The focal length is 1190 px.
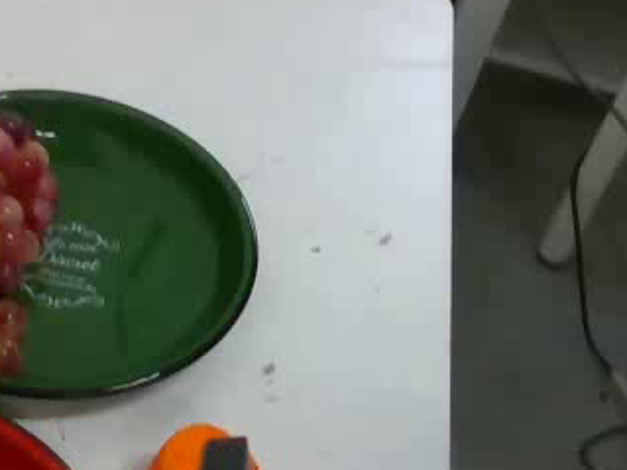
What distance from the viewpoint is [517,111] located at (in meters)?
1.801

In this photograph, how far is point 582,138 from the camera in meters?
1.786

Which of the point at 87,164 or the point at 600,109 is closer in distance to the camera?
the point at 87,164

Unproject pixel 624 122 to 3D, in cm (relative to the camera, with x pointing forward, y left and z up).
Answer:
(135.3, -34.9, 12.5)

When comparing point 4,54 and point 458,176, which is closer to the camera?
point 4,54

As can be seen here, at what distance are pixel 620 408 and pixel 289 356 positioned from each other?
88.2 cm

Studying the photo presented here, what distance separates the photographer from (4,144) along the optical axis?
0.644 metres

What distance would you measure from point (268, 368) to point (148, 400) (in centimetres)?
7.2

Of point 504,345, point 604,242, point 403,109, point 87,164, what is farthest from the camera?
point 604,242

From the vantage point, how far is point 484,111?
178.2 centimetres

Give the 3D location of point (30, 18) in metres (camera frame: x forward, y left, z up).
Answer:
(0.812, 0.189, 0.144)

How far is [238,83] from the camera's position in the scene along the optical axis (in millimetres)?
819

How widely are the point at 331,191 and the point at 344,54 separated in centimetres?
14.2

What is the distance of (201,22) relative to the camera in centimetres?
85.3

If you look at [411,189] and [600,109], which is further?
[600,109]

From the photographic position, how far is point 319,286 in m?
0.713

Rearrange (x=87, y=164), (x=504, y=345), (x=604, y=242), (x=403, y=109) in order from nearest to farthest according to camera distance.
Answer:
(x=87, y=164) → (x=403, y=109) → (x=504, y=345) → (x=604, y=242)

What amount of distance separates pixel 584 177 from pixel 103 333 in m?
0.954

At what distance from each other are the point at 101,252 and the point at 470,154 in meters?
1.086

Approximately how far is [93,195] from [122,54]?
13.7 cm

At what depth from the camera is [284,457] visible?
62.6cm

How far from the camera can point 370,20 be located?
0.904 meters

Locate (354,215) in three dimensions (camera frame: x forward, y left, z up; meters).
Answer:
(0.761, -0.026, 0.013)
